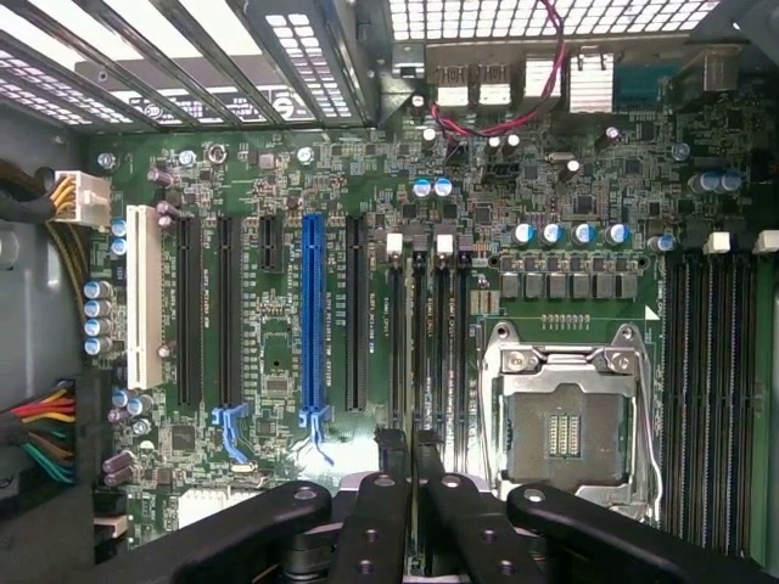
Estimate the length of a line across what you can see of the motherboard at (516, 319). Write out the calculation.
Physical span: about 30.1 cm
Opposite edges: (113, 326), (752, 315)
Span in pixels = sqrt((752 - 113)^2 + (326 - 315)^2) = 639 px
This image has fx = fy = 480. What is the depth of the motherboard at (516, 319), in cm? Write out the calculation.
Distance = focal length * physical span / span in pixels = 480 * 30.1 / 639 = 22.6 cm
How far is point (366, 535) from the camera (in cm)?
8.3
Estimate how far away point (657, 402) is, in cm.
21.9
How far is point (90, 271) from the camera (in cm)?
23.9
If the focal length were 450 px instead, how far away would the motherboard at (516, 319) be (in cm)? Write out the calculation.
Distance = focal length * physical span / span in pixels = 450 * 30.1 / 639 = 21.2 cm
